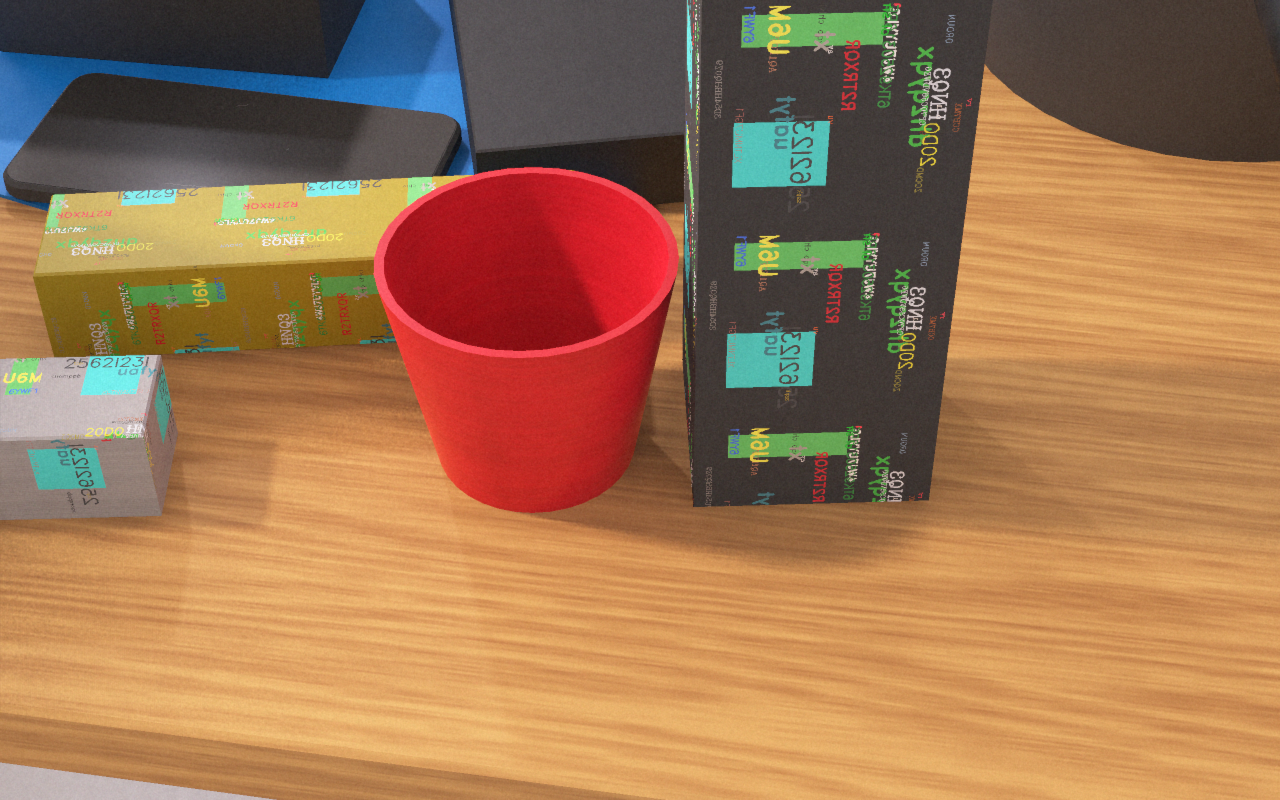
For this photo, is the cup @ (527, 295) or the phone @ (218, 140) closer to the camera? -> Should be the cup.
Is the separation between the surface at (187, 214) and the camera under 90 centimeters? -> yes
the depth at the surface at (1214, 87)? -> It's roughly 74.8 centimeters from the lens.
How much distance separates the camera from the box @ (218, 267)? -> About 66.5 centimeters from the camera.
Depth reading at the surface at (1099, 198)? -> Roughly 75.3 centimeters from the viewpoint.
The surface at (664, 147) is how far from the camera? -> Roughly 73.1 centimeters.
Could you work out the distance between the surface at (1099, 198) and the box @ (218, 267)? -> About 32.2 centimeters apart.
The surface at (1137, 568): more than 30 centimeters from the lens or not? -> yes
